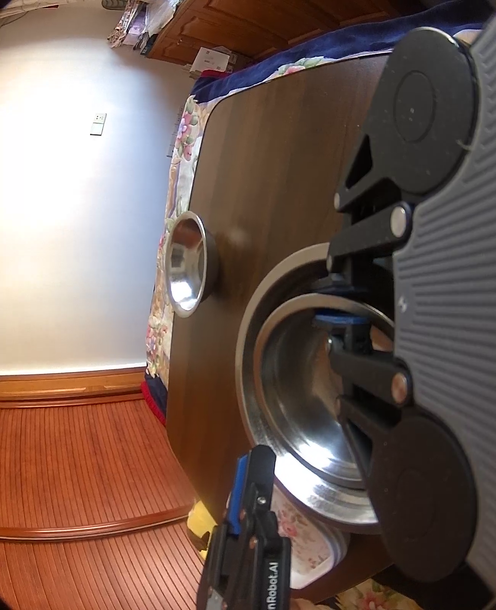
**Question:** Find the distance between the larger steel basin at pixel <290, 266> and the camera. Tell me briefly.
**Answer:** Approximately 144 millimeters.

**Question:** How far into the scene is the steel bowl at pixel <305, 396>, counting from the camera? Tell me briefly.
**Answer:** Roughly 183 millimeters from the viewpoint.

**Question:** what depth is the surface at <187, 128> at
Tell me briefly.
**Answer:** I'd say 1044 millimeters.

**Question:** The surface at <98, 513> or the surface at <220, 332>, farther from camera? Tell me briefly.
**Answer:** I think the surface at <98, 513>.

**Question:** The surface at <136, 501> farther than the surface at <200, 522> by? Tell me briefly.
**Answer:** Roughly 120 millimeters farther from the camera.

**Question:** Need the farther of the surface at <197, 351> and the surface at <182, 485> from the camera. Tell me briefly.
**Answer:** It's the surface at <182, 485>.

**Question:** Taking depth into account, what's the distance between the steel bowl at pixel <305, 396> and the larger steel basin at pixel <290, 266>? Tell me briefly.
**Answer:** The distance is about 93 millimeters.

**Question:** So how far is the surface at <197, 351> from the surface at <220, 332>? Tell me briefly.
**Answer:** It comes to 75 millimeters.

